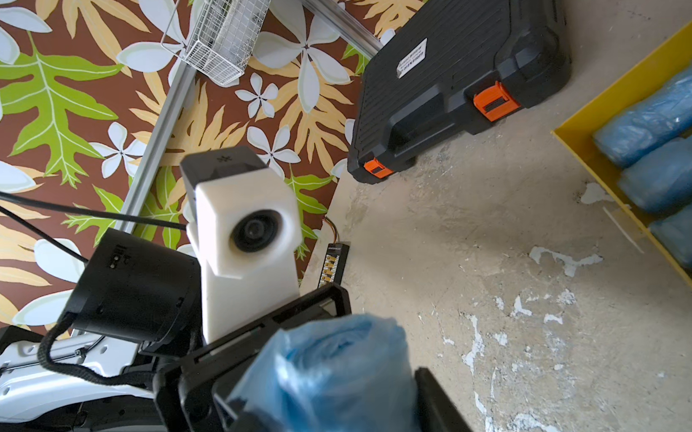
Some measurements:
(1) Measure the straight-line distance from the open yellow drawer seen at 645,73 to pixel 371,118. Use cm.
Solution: about 37.2 centimetres
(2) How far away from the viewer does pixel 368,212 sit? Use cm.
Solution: about 59.4 centimetres
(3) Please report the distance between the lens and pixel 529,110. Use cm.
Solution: about 36.2 centimetres
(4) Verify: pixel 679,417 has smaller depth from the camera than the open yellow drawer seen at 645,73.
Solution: yes
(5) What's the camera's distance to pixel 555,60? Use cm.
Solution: about 30.2 centimetres
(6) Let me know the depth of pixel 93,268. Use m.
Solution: about 0.155 metres
